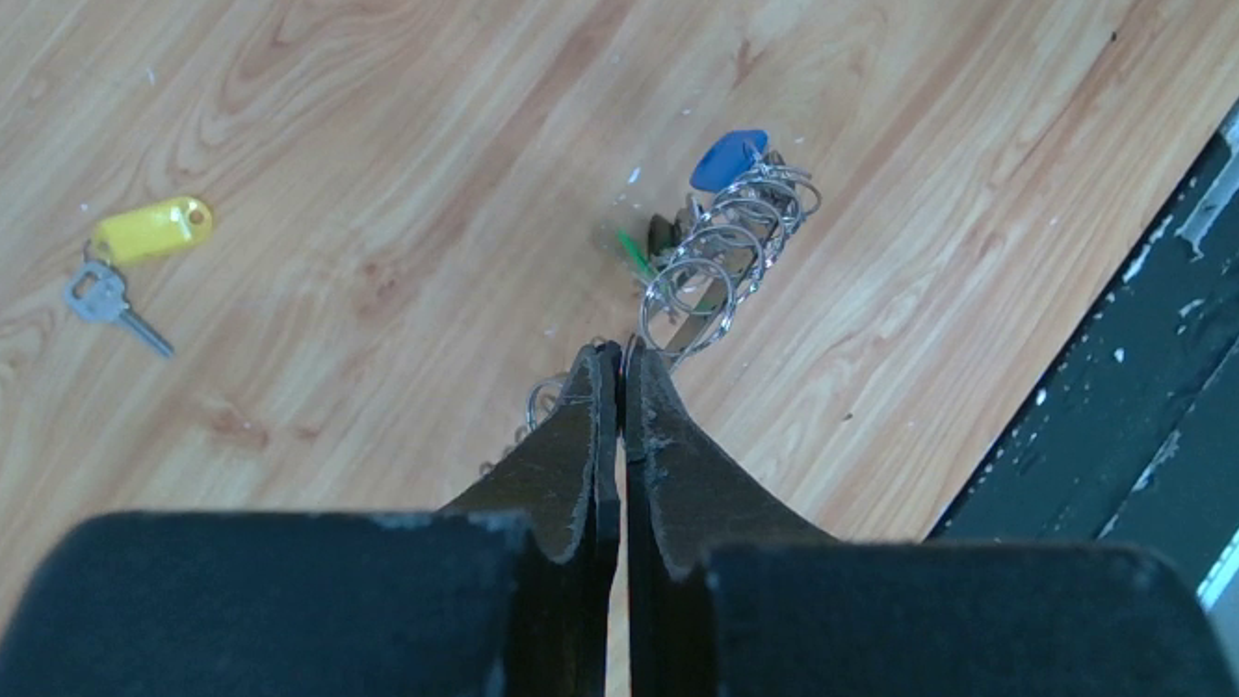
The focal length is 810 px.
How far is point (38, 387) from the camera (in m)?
0.348
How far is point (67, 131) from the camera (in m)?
0.350
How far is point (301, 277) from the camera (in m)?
0.357
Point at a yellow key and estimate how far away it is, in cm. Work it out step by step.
Pixel: (164, 227)
Edges: (90, 249), (210, 214)
Size in the image = √((210 - 90)² + (249 - 214)²) = 125 px
Real size ≈ 5.1 cm
Distance from the camera = focal length × real size / size in the image = 810 × 5.1 / 125 = 33.0 cm
